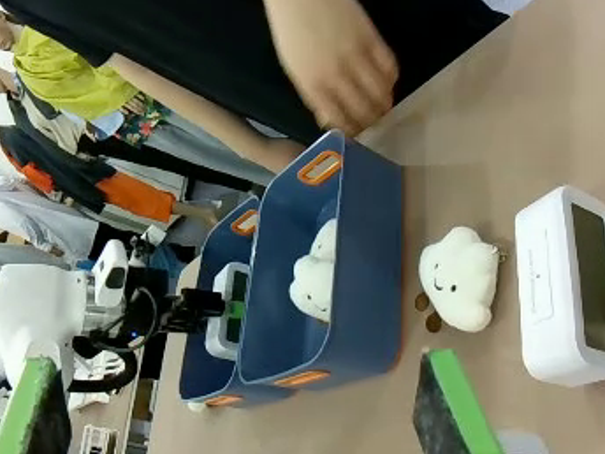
i need the depth for the surface at [475, 424]
Reply in plain English.
From the viewpoint of this photo, the surface at [475, 424] is 11.2 cm away.
how far is it the surface at [350, 372] to the surface at [111, 264]
Reply in plain English.
distance from the surface at [350, 372] to the surface at [111, 264] is roughly 33.1 cm
For this image, determine the depth of the surface at [236, 247]. Reply in plain English.
The camera sees the surface at [236, 247] at a depth of 100.3 cm.
What is the Euclidean distance between the surface at [549, 57] and the surface at [236, 247]? Reply in plain English.
The real-world distance between the surface at [549, 57] and the surface at [236, 247] is approximately 58.1 cm.
distance from camera to the surface at [113, 220]? Reply in plain English.
The estimated depth of the surface at [113, 220] from the camera is 358.6 cm.
